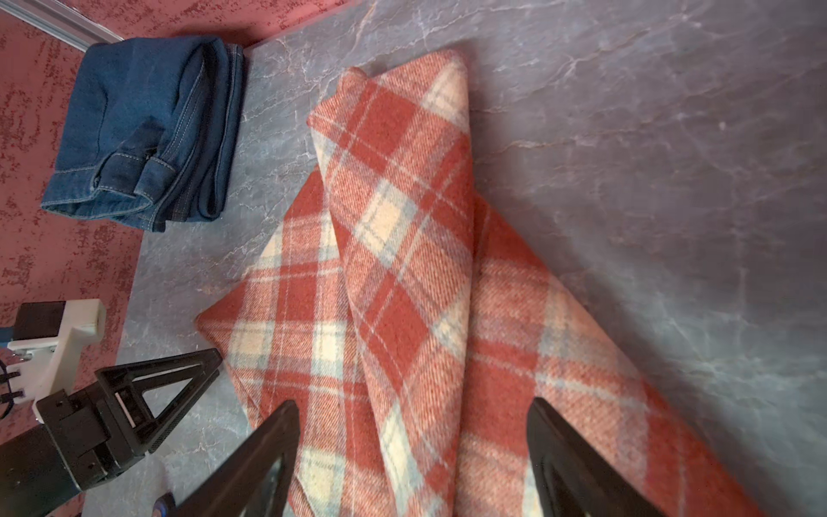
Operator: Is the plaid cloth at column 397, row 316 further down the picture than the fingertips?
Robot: No.
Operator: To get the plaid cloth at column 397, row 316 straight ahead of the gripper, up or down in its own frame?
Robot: Down.
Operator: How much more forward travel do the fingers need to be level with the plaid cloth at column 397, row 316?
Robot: Approximately 8.4 cm.
